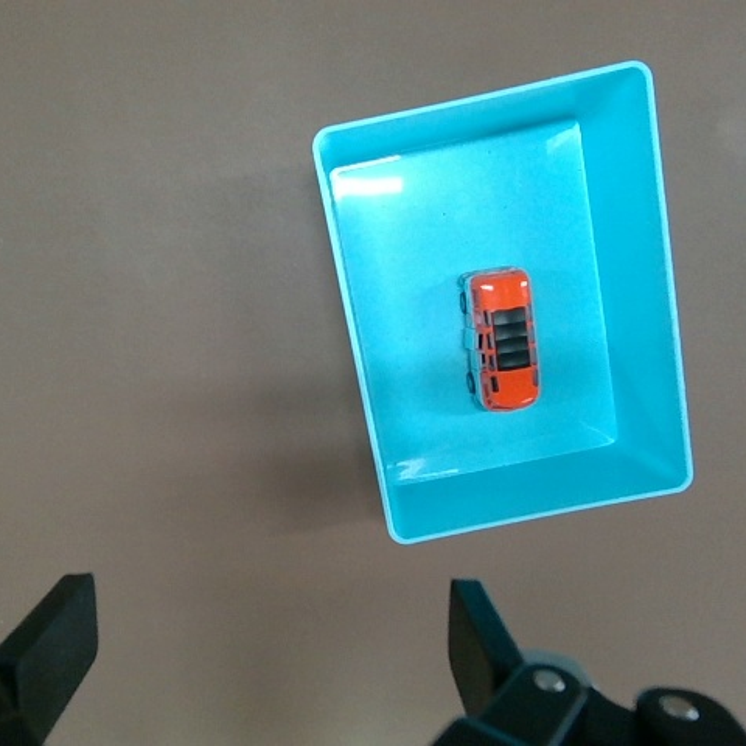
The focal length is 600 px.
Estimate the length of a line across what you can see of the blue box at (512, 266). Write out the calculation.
Physical size: about 32.0 cm
Endpoints: (479, 96), (560, 512)
Size in pixels = sqrt((560 - 479)^2 + (512 - 96)^2) = 424 px
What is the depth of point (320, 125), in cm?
52.2
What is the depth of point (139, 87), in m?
0.520
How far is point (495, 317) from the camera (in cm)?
48.6
